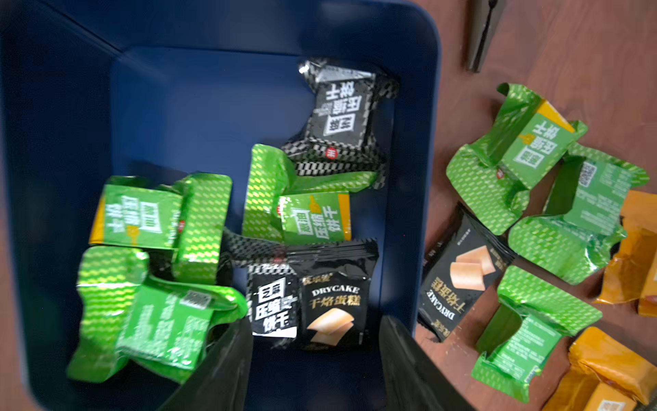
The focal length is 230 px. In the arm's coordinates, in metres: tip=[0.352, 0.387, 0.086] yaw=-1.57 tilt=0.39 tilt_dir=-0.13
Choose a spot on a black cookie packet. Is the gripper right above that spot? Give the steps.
Black cookie packet: pixel (466, 261)
Spot straight below the gripper: (317, 285)
Offset right in the picture ≈ 0.102 m
Offset up in the picture ≈ 0.009 m
Picture right, in the arm's axes = (cos(yaw), sin(yaw)) = (cos(-1.57), sin(-1.57)) = (0.001, -1.000)
Picture up, in the arm's axes = (-sin(yaw), cos(yaw)) = (1.000, 0.001)
Move = offset right × picture right + offset up × picture up = 0.102 × (0.001, -1.000) + 0.009 × (1.000, 0.001) = (0.009, -0.102) m
Goal = tip + move = (0.352, 0.387) + (0.009, -0.102) = (0.361, 0.285) m
Length of the move = √(0.009² + (-0.102)²) = 0.102 m
Lined up (within 0.02 m)? 0.102 ≥ 0.02, so no
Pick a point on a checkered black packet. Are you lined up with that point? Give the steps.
Checkered black packet: pixel (334, 146)
Spot straight below the gripper: (317, 285)
Offset right in the picture ≈ 0.009 m
Offset up in the picture ≈ 0.079 m
Picture right, in the arm's axes = (cos(yaw), sin(yaw)) = (cos(-1.57), sin(-1.57)) = (0.001, -1.000)
Picture up, in the arm's axes = (-sin(yaw), cos(yaw)) = (1.000, 0.001)
Move = offset right × picture right + offset up × picture up = 0.009 × (0.001, -1.000) + 0.079 × (1.000, 0.001) = (0.079, -0.009) m
Goal = tip + move = (0.352, 0.387) + (0.079, -0.009) = (0.431, 0.378) m
Length of the move = √(0.079² + (-0.009)²) = 0.080 m
Lined up (within 0.02 m)? 0.080 ≥ 0.02, so no
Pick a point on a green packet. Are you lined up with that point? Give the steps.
Green packet: pixel (539, 314)
Spot straight below the gripper: (317, 285)
Offset right in the picture ≈ 0.157 m
Offset up in the picture ≈ -0.027 m
Picture right, in the arm's axes = (cos(yaw), sin(yaw)) = (cos(-1.57), sin(-1.57)) = (0.001, -1.000)
Picture up, in the arm's axes = (-sin(yaw), cos(yaw)) = (1.000, 0.001)
Move = offset right × picture right + offset up × picture up = 0.157 × (0.001, -1.000) + (-0.027) × (1.000, 0.001) = (-0.027, -0.157) m
Goal = tip + move = (0.352, 0.387) + (-0.027, -0.157) = (0.325, 0.230) m
Length of the move = √((-0.027)² + (-0.157)²) = 0.159 m
Lined up (within 0.02 m)? 0.159 ≥ 0.02, so no
